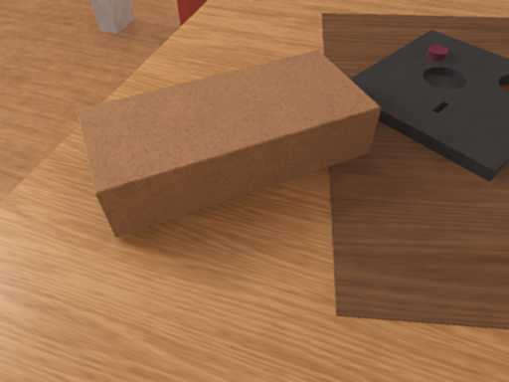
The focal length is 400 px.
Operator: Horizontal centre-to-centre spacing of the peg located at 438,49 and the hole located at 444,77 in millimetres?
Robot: ~37 mm
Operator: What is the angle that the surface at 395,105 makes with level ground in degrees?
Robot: ~0 deg
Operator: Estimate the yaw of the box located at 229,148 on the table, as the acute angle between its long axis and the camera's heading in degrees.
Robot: ~67 deg
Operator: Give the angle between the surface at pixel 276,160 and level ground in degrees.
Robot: ~90 deg
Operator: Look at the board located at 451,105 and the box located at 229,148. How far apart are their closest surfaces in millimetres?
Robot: ~15 mm
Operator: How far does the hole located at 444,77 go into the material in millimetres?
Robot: ~8 mm
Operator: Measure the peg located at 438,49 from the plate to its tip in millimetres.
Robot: ~7 mm
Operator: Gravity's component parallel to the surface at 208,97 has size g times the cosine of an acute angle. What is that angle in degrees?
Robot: ~90 deg
